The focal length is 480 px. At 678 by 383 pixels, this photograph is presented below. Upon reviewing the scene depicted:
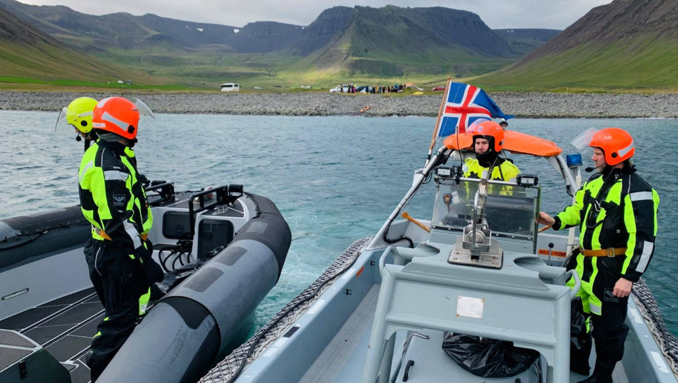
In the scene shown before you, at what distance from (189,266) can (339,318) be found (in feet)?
5.60

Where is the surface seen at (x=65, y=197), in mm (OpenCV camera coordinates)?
(-7902, 163, 13758)

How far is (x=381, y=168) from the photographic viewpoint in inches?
755

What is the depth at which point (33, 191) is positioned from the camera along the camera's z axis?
14.4 meters

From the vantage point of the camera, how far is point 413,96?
171ft

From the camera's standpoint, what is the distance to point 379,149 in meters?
24.6

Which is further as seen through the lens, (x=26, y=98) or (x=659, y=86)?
(x=659, y=86)

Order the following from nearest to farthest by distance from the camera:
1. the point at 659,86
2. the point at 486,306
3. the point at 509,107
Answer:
the point at 486,306 → the point at 509,107 → the point at 659,86

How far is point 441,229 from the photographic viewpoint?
3.49m

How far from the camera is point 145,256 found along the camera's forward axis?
344cm

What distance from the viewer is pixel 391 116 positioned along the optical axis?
4541 centimetres

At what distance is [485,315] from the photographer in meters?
2.37

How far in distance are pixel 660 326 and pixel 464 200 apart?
1.74 meters

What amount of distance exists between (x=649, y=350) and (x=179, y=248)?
479cm

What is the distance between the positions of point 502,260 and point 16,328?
447 centimetres

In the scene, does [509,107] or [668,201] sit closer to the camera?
[668,201]

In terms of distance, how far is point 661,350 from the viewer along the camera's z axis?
10.5 ft

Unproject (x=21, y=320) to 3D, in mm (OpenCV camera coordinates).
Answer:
(-3083, 1256, 4625)

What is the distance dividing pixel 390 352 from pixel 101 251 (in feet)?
7.07

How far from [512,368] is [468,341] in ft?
0.88

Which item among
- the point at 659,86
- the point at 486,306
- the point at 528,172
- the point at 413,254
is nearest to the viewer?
the point at 486,306

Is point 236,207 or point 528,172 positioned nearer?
point 236,207

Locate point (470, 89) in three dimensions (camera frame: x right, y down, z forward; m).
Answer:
(1.55, -1.20, 5.58)
